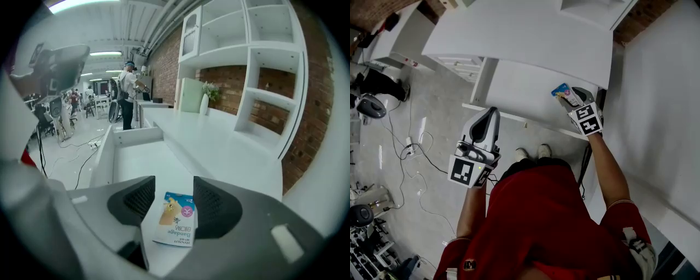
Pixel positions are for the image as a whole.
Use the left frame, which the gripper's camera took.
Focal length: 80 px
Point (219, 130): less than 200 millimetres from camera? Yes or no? no
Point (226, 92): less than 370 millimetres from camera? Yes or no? no
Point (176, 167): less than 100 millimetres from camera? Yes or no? no
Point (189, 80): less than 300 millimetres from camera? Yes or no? no
